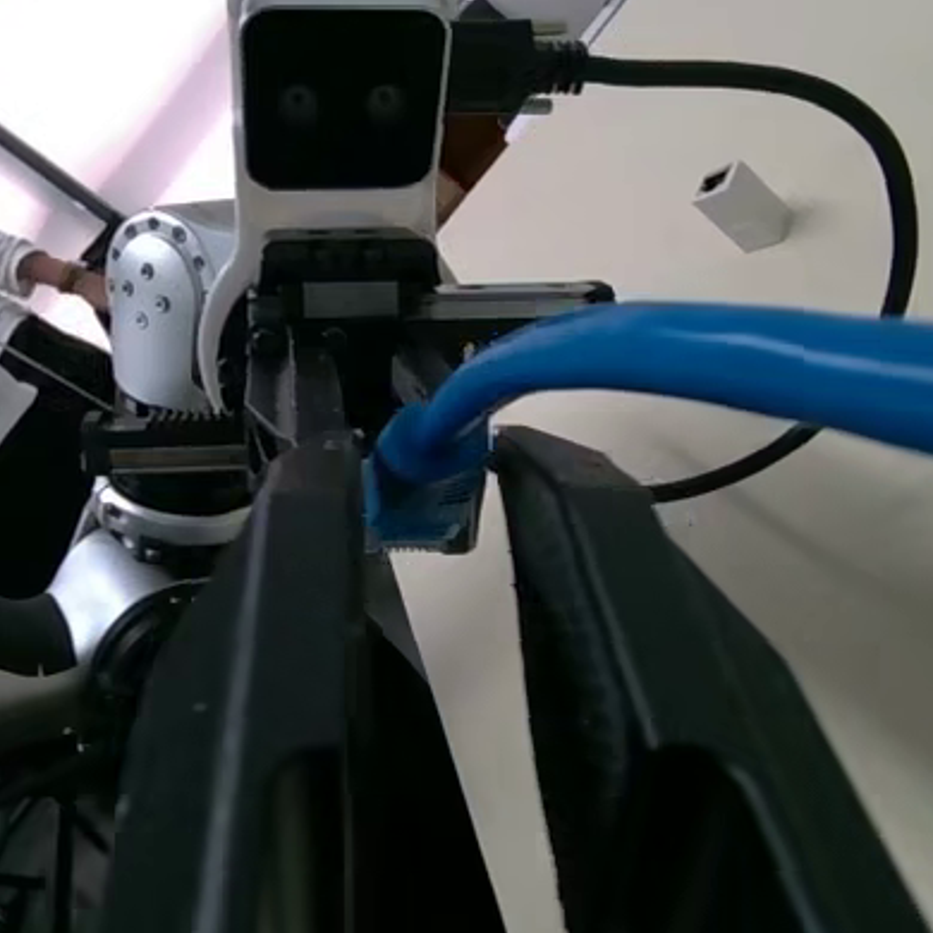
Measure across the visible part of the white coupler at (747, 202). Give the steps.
Physical size ≈ 2.4 cm
Edge pixels: (722, 230), (766, 183)
Size in the image = √((766 − 722)² + (230 − 183)²) = 64 px
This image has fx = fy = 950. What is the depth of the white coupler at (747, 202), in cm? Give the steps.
Depth = focal length × physical size / size in the image = 950 × 2.4 / 64 = 35.6 cm
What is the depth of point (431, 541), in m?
0.114
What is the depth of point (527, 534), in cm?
8.0
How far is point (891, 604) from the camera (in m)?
0.246
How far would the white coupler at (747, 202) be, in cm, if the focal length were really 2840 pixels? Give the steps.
Depth = focal length × physical size / size in the image = 2840 × 2.4 / 64 = 106.5 cm
